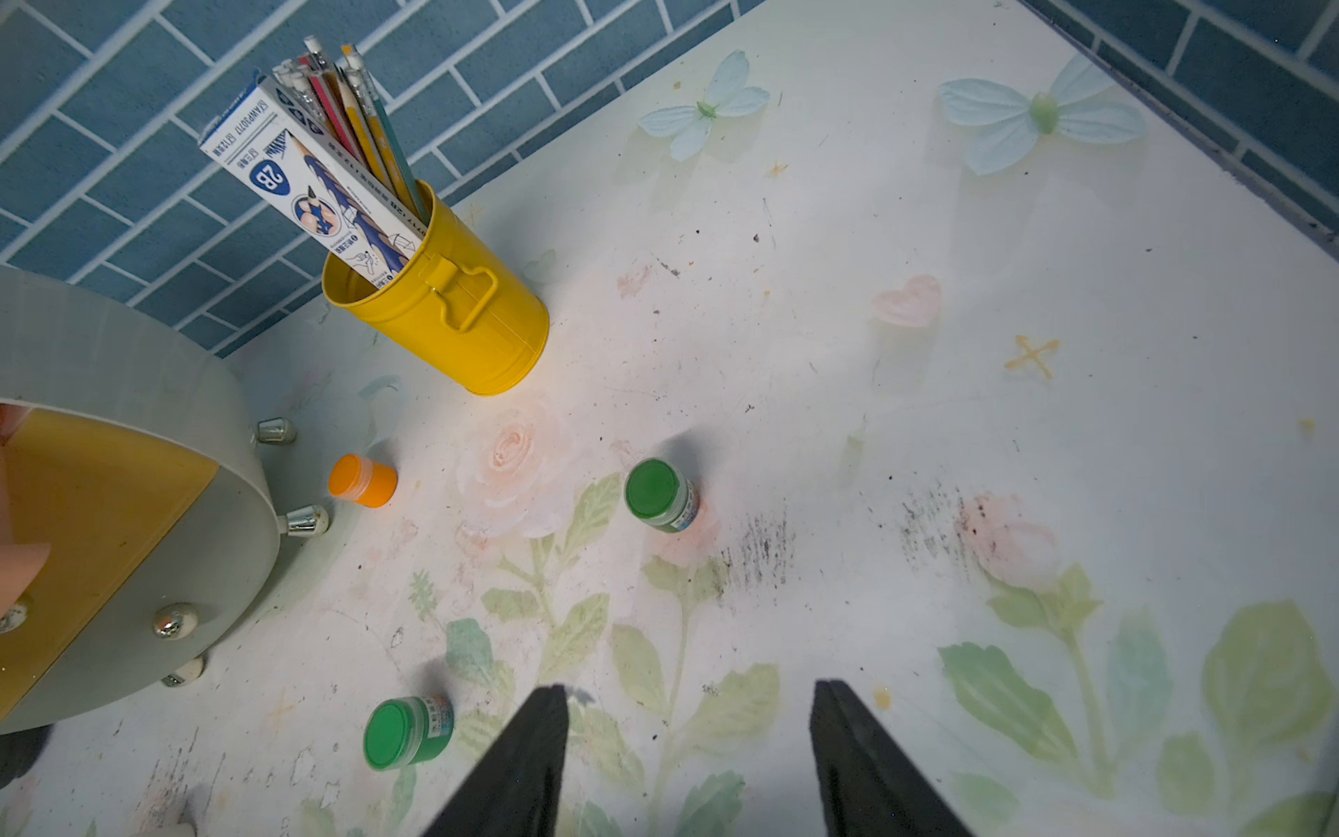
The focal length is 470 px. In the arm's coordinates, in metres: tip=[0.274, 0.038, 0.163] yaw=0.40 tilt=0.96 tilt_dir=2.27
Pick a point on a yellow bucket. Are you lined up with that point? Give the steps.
Yellow bucket: at (457, 309)
Spot straight below the gripper: (804, 683)
Offset right in the picture ≈ -0.189 m
Offset up in the picture ≈ 0.205 m
Picture right, in the arm's axes = (cos(yaw), sin(yaw)) = (cos(0.40), sin(0.40)) = (0.921, 0.389)
Picture up, in the arm's axes = (-sin(yaw), cos(yaw)) = (-0.389, 0.921)
Move = offset right × picture right + offset up × picture up = -0.189 × (0.921, 0.389) + 0.205 × (-0.389, 0.921) = (-0.254, 0.115) m
Goal = tip + move = (0.274, 0.038) + (-0.254, 0.115) = (0.020, 0.153) m
Distance to move = √((-0.254)² + 0.115²) = 0.279 m
Lined up (within 0.02 m)? 0.279 ≥ 0.02, so no
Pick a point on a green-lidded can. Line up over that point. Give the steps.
Green-lidded can: at (411, 725)
Spot straight below the gripper: (804, 683)
Offset right in the picture ≈ -0.216 m
Offset up in the picture ≈ -0.023 m
Picture right, in the arm's axes = (cos(yaw), sin(yaw)) = (cos(0.40), sin(0.40)) = (0.921, 0.389)
Picture up, in the arm's axes = (-sin(yaw), cos(yaw)) = (-0.389, 0.921)
Move = offset right × picture right + offset up × picture up = -0.216 × (0.921, 0.389) + (-0.023) × (-0.389, 0.921) = (-0.190, -0.105) m
Goal = tip + move = (0.274, 0.038) + (-0.190, -0.105) = (0.084, -0.067) m
Distance to move = √((-0.190)² + (-0.105)²) = 0.217 m
Lined up already (within 0.02 m)? 0.217 ≥ 0.02, so no
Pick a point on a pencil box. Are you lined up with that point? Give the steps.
Pencil box: at (267, 141)
Spot straight below the gripper: (804, 683)
Offset right in the picture ≈ -0.218 m
Offset up in the picture ≈ 0.236 m
Picture right, in the arm's axes = (cos(yaw), sin(yaw)) = (cos(0.40), sin(0.40)) = (0.921, 0.389)
Picture up, in the arm's axes = (-sin(yaw), cos(yaw)) = (-0.389, 0.921)
Move = offset right × picture right + offset up × picture up = -0.218 × (0.921, 0.389) + 0.236 × (-0.389, 0.921) = (-0.293, 0.133) m
Goal = tip + move = (0.274, 0.038) + (-0.293, 0.133) = (-0.019, 0.171) m
Distance to move = √((-0.293)² + 0.133²) = 0.322 m
Lined up (within 0.02 m)? 0.322 ≥ 0.02, so no
